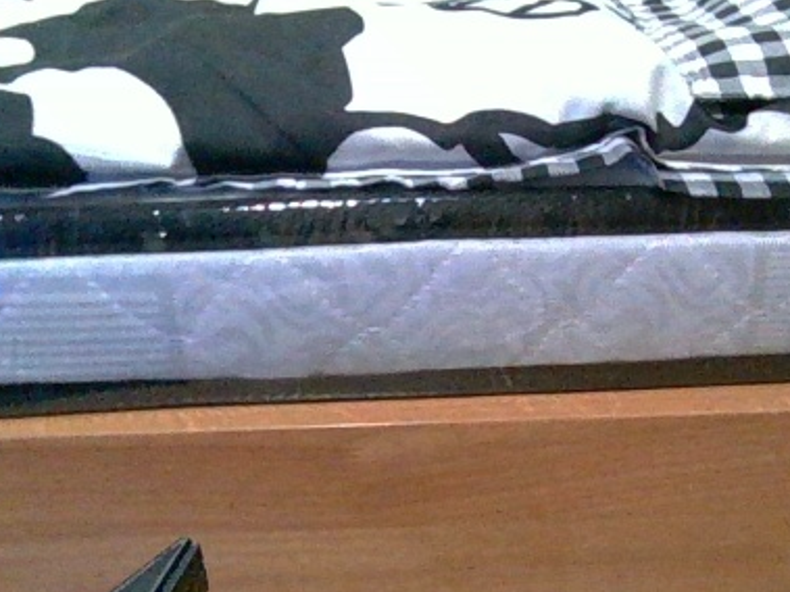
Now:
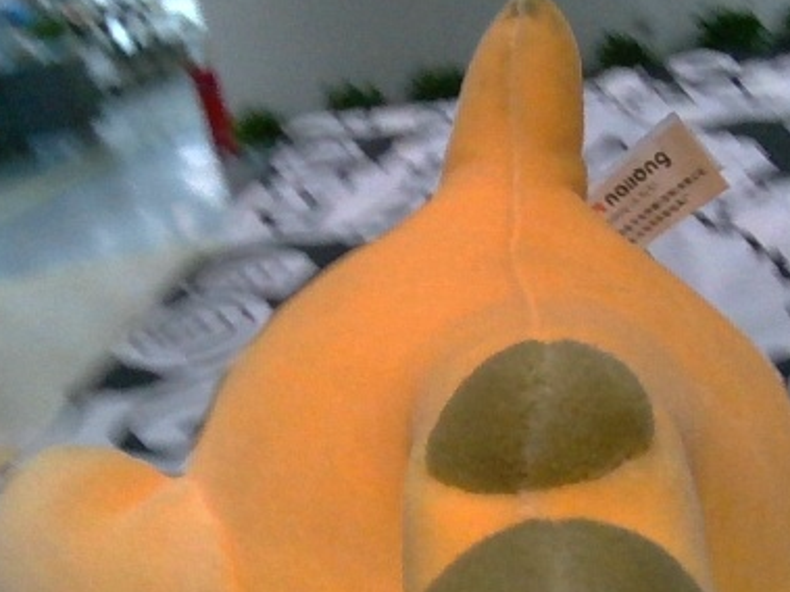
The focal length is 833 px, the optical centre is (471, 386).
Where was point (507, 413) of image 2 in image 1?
moved
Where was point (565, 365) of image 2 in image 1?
moved
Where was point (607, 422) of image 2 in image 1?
moved
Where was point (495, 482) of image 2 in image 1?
moved
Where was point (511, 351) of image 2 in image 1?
moved
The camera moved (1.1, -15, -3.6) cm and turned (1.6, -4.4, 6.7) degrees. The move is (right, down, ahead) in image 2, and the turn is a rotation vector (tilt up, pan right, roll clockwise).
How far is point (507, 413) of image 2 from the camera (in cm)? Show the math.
In image 1: it moved, so can't triangulate
Estimated depth ≈ 7.5 cm
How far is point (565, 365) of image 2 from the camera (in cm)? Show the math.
In image 1: it moved, so can't triangulate
Estimated depth ≈ 7.6 cm
